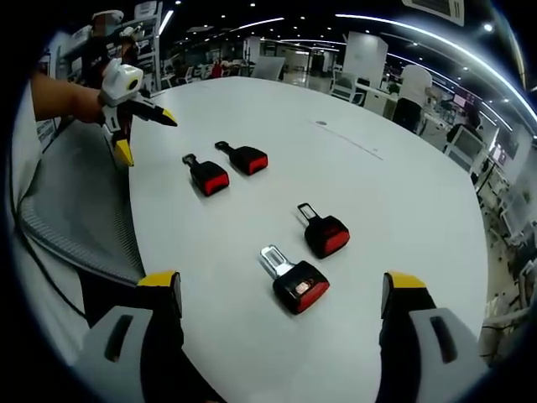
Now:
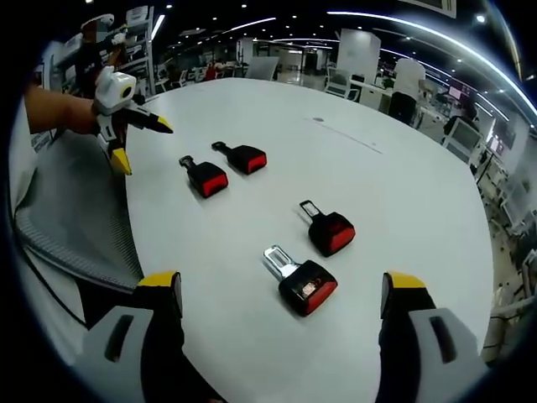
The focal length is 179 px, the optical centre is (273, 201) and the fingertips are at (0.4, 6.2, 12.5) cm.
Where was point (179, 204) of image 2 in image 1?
[181, 201]
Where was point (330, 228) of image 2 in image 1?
[324, 232]
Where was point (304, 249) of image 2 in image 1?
[299, 250]
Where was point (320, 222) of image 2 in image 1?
[316, 224]
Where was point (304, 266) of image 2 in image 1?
[299, 266]
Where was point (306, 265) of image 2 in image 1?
[300, 266]
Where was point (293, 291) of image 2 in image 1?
[286, 290]
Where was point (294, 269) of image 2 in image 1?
[289, 269]
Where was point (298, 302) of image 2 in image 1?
[291, 301]
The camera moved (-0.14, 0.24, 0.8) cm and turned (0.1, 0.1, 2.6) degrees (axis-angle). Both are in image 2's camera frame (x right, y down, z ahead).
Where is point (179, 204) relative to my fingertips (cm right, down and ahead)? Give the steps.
In image 1: (181, 201)
Lens distortion: small
Corrected for the turn = (181, 201) rotated by (-0.1, -0.1, -2.6) degrees = (181, 205)
Parallax in x = 181 - 179 = 2 px, too small to triangulate
Depth ≈ 26.9 cm
Right of the camera ≈ -15.9 cm
Down from the camera ≈ 0.5 cm
From the fingertips = (right, down, depth) - fingertips = (-15.9, 0.5, 26.9) - (0.4, 6.2, 12.5) = (-16.3, -5.7, 14.4) cm
Between the fingers? no
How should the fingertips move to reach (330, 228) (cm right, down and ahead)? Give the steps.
In image 1: (324, 232)
Lens distortion: small
Corrected for the turn = (324, 232) rotated by (-0.1, -0.1, -2.6) degrees = (325, 230)
Parallax in x = 325 - 330 = -5 px, too small to triangulate
Depth ≈ 21.6 cm
Right of the camera ≈ 7.1 cm
Down from the camera ≈ 3.5 cm
From the fingertips = (right, down, depth) - fingertips = (7.1, 3.5, 21.6) - (0.4, 6.2, 12.5) = (6.7, -2.7, 9.1) cm
Between the fingers? no
